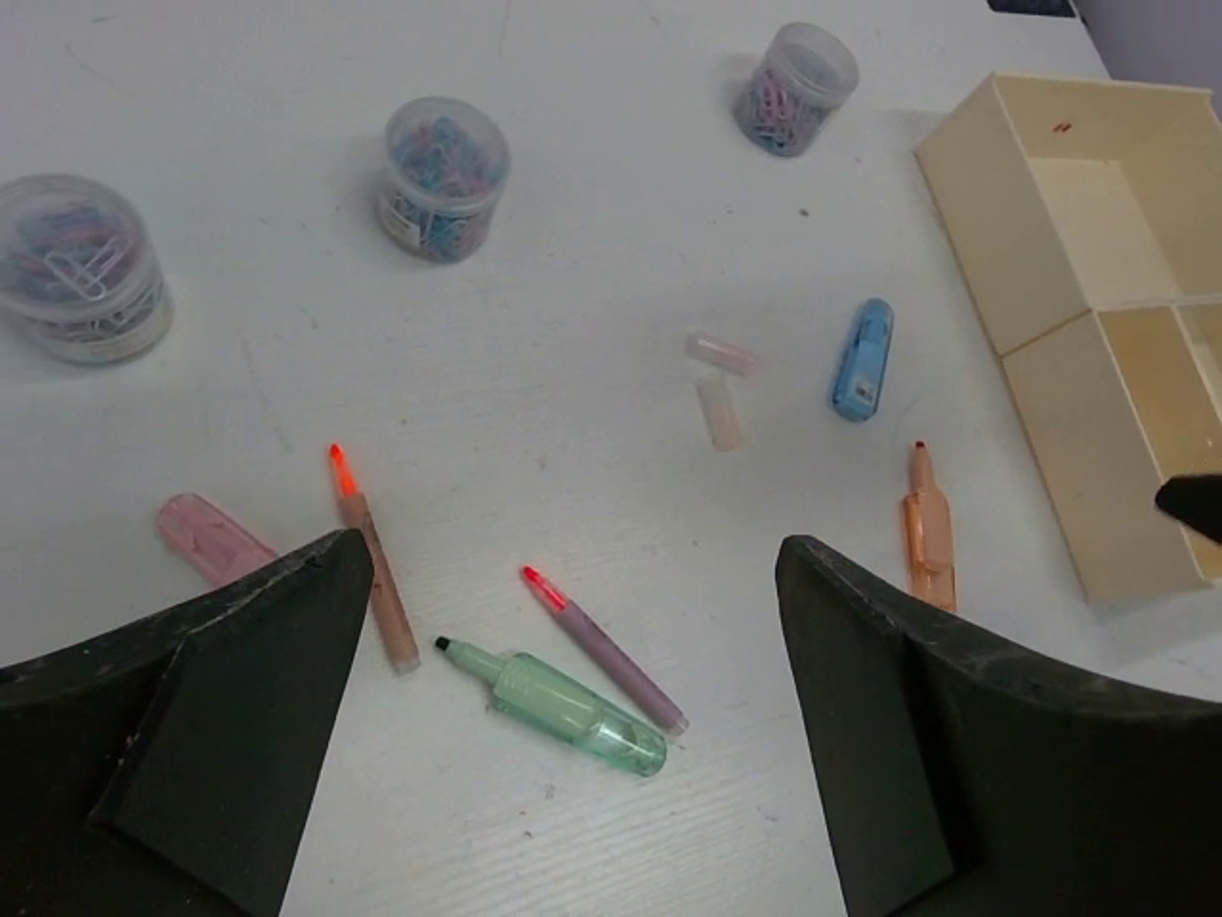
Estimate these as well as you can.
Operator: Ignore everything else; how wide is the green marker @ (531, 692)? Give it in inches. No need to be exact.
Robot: 1 in or so.
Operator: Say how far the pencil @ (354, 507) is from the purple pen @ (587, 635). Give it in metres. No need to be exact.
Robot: The distance is about 0.12 m.
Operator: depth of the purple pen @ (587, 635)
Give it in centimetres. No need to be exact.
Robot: Around 35 cm.
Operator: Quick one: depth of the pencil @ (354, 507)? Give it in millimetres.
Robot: It's about 331 mm away.
